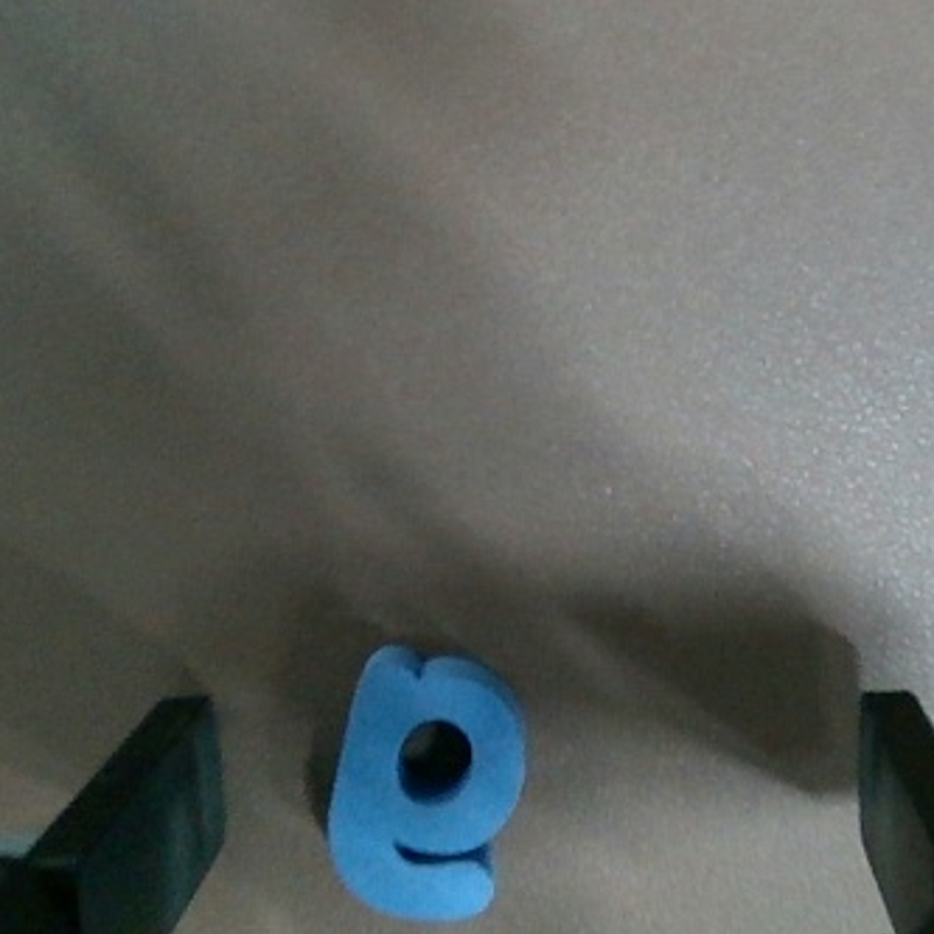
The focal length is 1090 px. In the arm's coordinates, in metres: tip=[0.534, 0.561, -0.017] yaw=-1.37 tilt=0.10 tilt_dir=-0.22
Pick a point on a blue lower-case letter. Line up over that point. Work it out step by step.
Blue lower-case letter: pixel (430, 786)
Going straight down, the gripper lands at: (540, 708)
Offset right in the image ~ -0.015 m
Offset up in the image ~ -0.003 m
Image right, in the arm's axes = (cos(yaw), sin(yaw)) = (cos(-1.37), sin(-1.37)) = (0.199, -0.980)
Image up, in the arm's axes = (-sin(yaw), cos(yaw)) = (0.980, 0.199)
Move = offset right * image right + offset up * image up = -0.015 * (0.199, -0.980) + (-0.003) * (0.980, 0.199) = (-0.006, 0.014) m
New position = tip + move = (0.534, 0.561) + (-0.006, 0.014) = (0.528, 0.575) m
Length of the move = sqrt((-0.006)**2 + 0.014**2) = 0.015 m
Lined up already (within 0.02 m)? 0.015 < 0.02, so yes
